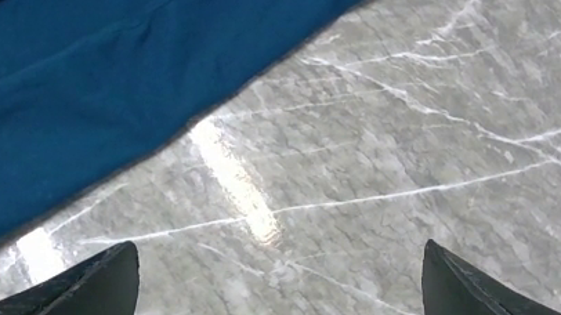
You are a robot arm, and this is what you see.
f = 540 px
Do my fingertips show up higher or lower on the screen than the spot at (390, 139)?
lower

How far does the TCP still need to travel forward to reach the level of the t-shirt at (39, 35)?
approx. 10.0 in

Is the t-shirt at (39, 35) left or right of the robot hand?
left

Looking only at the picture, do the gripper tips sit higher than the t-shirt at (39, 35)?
no

